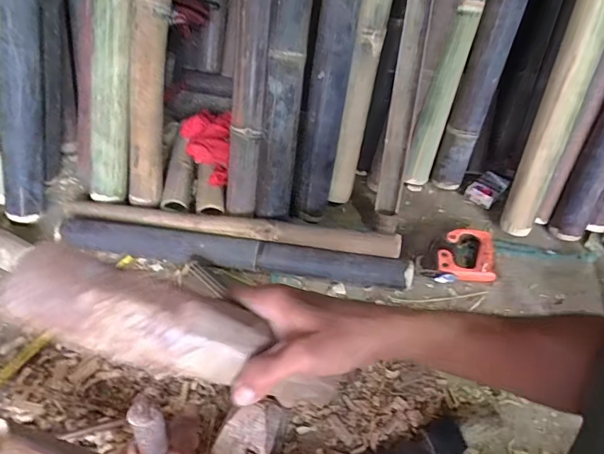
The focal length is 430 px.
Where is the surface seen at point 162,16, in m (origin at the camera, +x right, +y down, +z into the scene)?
(-0.243, -0.366, 0.757)

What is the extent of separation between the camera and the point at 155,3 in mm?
742

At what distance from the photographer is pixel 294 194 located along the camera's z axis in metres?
0.850

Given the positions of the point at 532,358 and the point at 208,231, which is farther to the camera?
the point at 208,231

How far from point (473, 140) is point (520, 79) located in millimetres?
223

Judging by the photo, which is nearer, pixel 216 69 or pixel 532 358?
pixel 532 358

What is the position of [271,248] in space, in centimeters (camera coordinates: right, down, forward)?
(-5.4, 3.8, 77.1)

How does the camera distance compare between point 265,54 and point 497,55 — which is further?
point 497,55

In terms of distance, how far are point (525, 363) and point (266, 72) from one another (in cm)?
59.4

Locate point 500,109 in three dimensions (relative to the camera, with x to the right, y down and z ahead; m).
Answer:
(0.462, -0.273, 1.009)

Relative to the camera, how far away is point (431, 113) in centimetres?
88.5

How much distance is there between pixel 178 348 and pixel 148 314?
0.107 feet

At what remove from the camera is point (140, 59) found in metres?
0.771

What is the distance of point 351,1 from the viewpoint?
27.79 inches

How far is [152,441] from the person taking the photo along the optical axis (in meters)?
0.361

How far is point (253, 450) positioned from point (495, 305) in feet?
1.558

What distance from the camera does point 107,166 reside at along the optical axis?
858mm

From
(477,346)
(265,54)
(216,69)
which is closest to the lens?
(477,346)

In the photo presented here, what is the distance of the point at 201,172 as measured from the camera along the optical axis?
90.6 cm

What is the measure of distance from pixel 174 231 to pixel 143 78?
281 millimetres

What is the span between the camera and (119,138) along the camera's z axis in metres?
0.843

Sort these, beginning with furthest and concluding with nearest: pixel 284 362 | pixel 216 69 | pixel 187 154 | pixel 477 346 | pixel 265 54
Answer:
pixel 216 69
pixel 187 154
pixel 265 54
pixel 477 346
pixel 284 362

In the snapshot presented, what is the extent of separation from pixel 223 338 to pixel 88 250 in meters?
0.587
